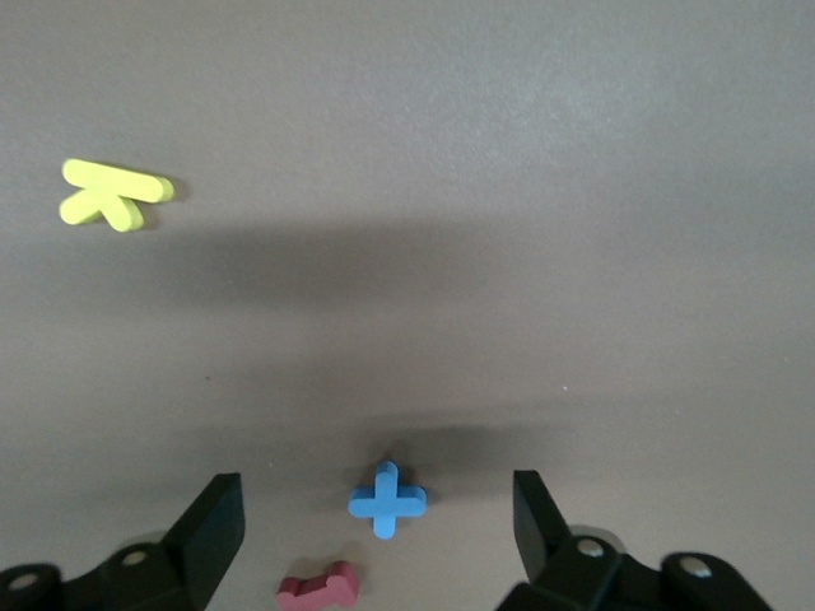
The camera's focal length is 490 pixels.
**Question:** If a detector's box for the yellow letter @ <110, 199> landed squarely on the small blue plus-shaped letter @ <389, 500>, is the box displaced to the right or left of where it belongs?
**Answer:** Right.

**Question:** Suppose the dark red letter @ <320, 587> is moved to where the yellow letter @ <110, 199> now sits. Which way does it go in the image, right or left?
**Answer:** Left.

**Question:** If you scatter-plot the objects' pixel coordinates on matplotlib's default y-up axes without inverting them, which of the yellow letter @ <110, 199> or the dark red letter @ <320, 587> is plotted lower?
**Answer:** The yellow letter.

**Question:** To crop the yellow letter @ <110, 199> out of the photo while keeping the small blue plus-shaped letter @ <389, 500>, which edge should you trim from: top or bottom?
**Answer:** Top.

